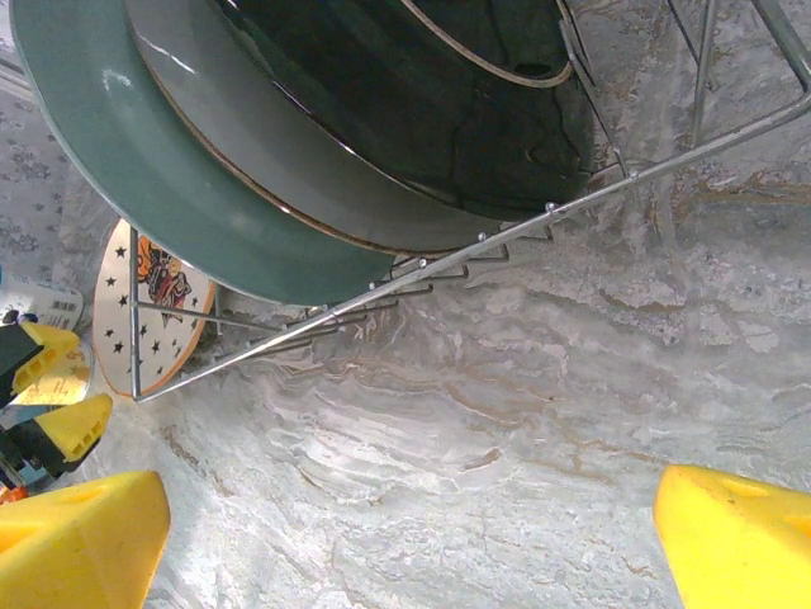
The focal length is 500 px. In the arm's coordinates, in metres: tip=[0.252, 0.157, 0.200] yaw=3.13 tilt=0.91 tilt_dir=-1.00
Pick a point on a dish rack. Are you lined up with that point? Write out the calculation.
Dish rack: pixel (412, 278)
Going straight down, the gripper lands at: (633, 460)
Gap right in the picture ≈ -0.046 m
Gap up in the picture ≈ 0.070 m
Picture right, in the arm's axes = (cos(yaw), sin(yaw)) = (cos(3.13), sin(3.13)) = (-1.000, 0.012)
Picture up, in the arm's axes = (-sin(yaw), cos(yaw)) = (-0.012, -1.000)
Move = gap right × picture right + gap up × picture up = -0.046 × (-1.000, 0.012) + 0.070 × (-0.012, -1.000) = (0.045, -0.071) m
New position = tip + move = (0.252, 0.157) + (0.045, -0.071) = (0.297, 0.086) m
Length of the move = √(0.045² + (-0.071)²) = 0.084 m
Lined up (within 0.02 m)? 0.084 ≥ 0.02, so no
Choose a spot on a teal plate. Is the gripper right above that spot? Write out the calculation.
Teal plate: pixel (108, 114)
Going straight down, the gripper lands at: (633, 460)
Gap right in the picture ≈ -0.132 m
Gap up in the picture ≈ 0.134 m
Picture right, in the arm's axes = (cos(yaw), sin(yaw)) = (cos(3.13), sin(3.13)) = (-1.000, 0.012)
Picture up, in the arm's axes = (-sin(yaw), cos(yaw)) = (-0.012, -1.000)
Move = gap right × picture right + gap up × picture up = -0.132 × (-1.000, 0.012) + 0.134 × (-0.012, -1.000) = (0.130, -0.136) m
New position = tip + move = (0.252, 0.157) + (0.130, -0.136) = (0.382, 0.021) m
Length of the move = √(0.130² + (-0.136)²) = 0.188 m
Lined up (within 0.02 m)? 0.188 ≥ 0.02, so no
